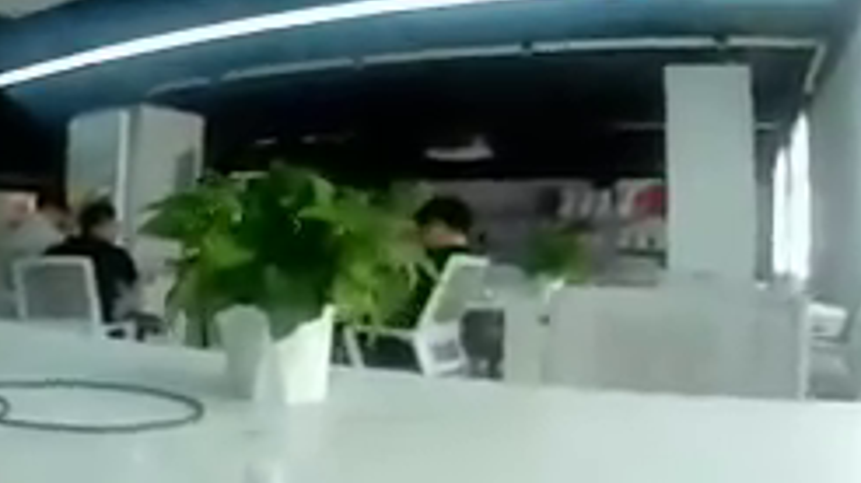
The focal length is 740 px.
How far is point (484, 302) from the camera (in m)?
3.28
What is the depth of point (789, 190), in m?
4.87
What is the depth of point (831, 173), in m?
4.20
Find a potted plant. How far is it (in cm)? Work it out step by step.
Location: (292, 253)
Edges: (191, 315), (415, 234)
Size in the image = √((415 − 191)² + (315 − 234)²) = 238 px
Physical size ≈ 30.6 cm
Depth = focal length × physical size / size in the image = 740 × 30.6 / 238 = 95.1 cm
